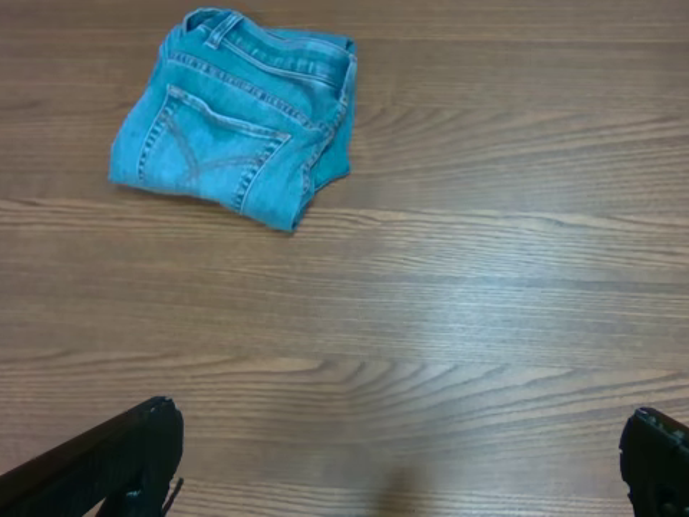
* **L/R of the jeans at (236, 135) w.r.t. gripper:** left
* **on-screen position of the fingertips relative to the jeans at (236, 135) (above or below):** below
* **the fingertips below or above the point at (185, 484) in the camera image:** above
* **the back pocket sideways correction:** left by 0.200 m
